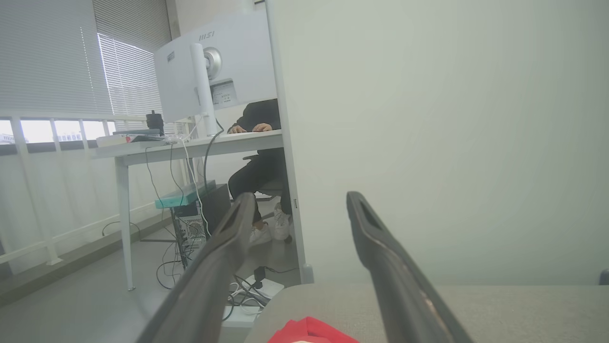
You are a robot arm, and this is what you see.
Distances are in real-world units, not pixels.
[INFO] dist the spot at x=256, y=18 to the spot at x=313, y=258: 918 mm
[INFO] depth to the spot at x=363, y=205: 95 mm
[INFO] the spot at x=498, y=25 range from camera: 595 mm
